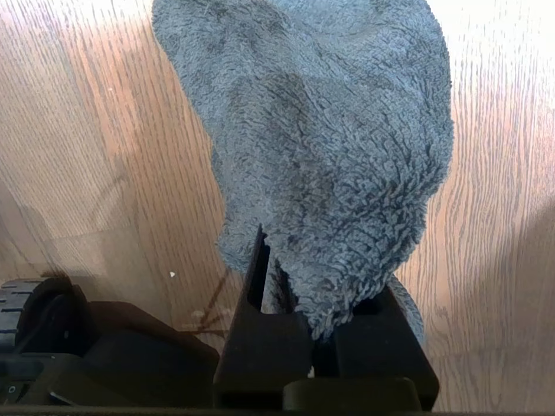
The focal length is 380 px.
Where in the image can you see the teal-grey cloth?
(320, 143)

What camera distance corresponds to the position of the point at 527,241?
1.708 feet

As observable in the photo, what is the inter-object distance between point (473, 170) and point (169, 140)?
375mm

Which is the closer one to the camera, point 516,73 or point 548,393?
point 516,73

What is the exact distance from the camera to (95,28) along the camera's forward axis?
40.4 centimetres

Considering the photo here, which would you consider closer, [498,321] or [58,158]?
[58,158]

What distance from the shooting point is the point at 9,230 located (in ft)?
1.630

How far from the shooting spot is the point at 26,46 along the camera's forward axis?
410 millimetres

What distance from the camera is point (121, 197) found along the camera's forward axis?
48.2 centimetres

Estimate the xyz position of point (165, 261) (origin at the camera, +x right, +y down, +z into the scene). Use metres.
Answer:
(-0.152, 0.074, 0.519)

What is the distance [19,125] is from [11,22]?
110 millimetres

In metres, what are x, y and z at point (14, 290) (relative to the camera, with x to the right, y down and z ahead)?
(-0.312, 0.098, 0.447)

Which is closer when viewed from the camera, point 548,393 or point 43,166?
point 43,166

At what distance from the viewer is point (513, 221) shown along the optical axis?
0.507 meters

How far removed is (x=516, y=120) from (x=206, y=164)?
14.73 inches

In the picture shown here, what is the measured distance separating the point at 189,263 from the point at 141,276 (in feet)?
0.236

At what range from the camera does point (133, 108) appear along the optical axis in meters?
0.438

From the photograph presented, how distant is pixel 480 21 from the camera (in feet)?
1.326
